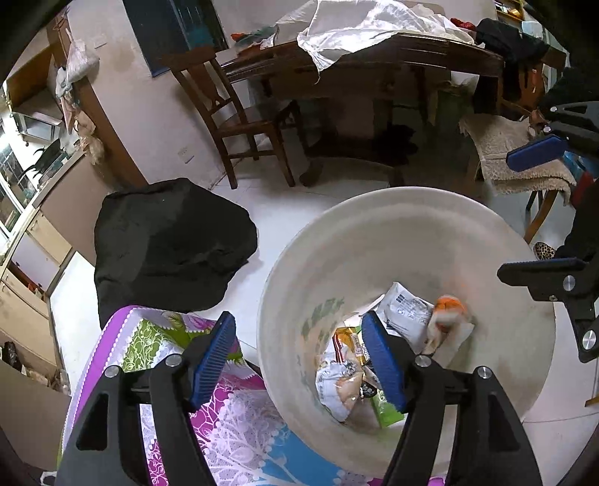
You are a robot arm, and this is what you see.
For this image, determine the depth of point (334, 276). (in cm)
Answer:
~24.7 cm
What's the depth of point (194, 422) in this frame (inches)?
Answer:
~6.3 in
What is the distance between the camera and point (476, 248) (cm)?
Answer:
~18.7 cm
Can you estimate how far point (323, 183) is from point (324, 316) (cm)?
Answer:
~99.1 cm
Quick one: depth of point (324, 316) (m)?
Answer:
~0.263 m
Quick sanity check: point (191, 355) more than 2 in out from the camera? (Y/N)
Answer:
Y
